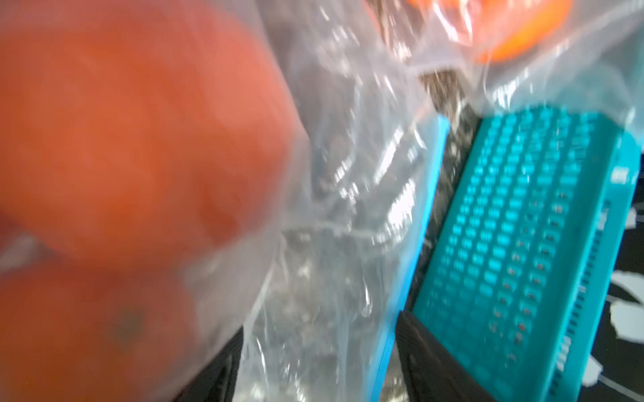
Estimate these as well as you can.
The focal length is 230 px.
The range from the camera to the blue zip strip seen at (415, 243) is 224 millimetres.
Depth comparison of point (341, 251) and point (444, 151): the farther is point (444, 151).
In this image, the depth of point (424, 232) is roughly 231 millimetres.
